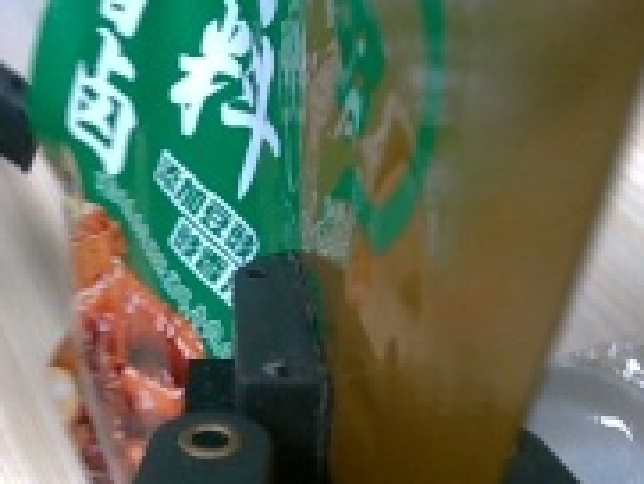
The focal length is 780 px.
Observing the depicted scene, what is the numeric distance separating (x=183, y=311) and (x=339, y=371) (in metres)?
0.090

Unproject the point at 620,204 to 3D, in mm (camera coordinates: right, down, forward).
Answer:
(91, -11, 253)

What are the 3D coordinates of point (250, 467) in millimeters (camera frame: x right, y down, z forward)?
(-6, 20, 67)

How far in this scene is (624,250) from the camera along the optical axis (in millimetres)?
243

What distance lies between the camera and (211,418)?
75 mm

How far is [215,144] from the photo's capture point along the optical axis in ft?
0.496

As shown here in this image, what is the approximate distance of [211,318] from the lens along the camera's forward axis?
0.159 m

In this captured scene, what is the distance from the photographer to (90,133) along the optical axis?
0.169 m

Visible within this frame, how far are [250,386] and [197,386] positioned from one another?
0.60 inches

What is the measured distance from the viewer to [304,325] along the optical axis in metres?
0.089

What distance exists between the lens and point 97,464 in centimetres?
21.5

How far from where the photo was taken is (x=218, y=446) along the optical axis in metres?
0.073

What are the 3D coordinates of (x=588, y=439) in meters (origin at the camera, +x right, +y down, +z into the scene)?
(0.053, 0.040, 0.162)

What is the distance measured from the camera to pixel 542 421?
163mm
